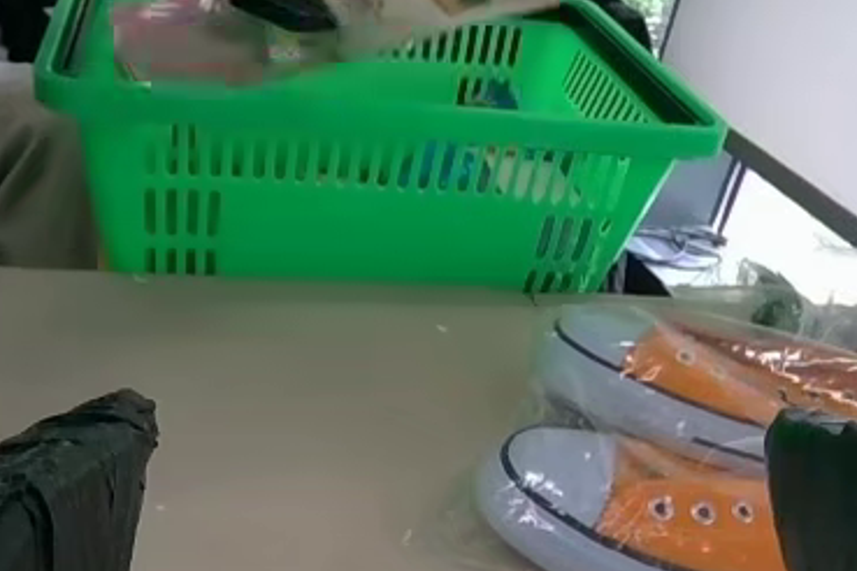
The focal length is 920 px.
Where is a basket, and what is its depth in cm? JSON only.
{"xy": [247, 186], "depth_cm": 50.6}
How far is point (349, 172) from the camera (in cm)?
51.1
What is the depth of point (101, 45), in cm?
55.0
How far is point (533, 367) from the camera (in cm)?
52.3
